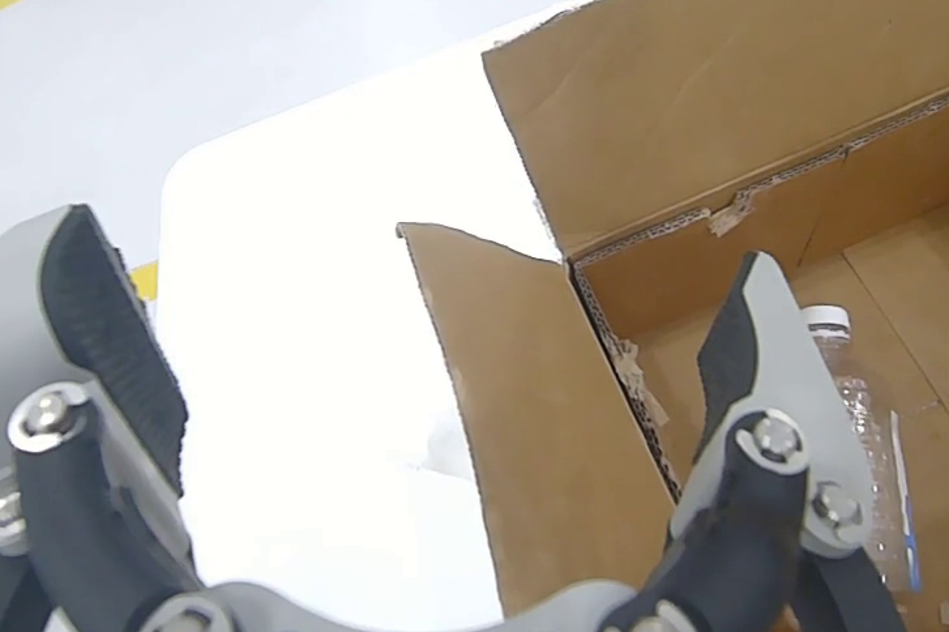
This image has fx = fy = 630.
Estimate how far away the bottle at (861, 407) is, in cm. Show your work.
True size ≈ 15.5 cm
Edge pixels: (833, 306), (911, 589)
Apparent size = √((911 - 833)² + (589 - 306)²) = 294 px
Depth = focal length × true size / apparent size = 630 × 15.5 / 294 = 33.2 cm
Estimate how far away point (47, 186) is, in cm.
170.0
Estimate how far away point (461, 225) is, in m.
0.54
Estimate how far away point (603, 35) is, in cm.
26.6
